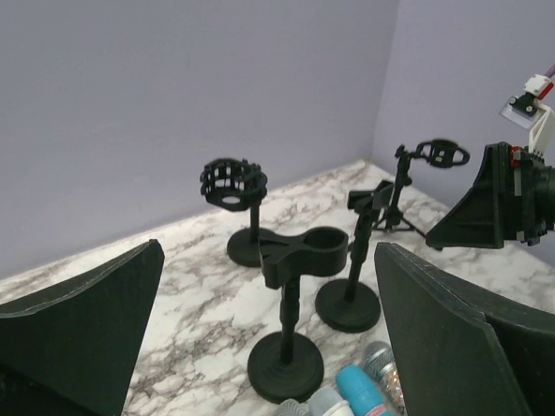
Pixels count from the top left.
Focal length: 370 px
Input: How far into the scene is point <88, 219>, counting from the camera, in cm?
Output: 70.0 cm
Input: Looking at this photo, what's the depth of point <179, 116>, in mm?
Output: 703 mm
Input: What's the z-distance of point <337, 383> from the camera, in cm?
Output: 48.8 cm
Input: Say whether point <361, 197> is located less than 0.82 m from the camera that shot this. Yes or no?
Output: yes
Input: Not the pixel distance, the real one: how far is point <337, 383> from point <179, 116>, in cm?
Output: 53.4 cm
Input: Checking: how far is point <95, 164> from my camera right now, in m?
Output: 0.657 m
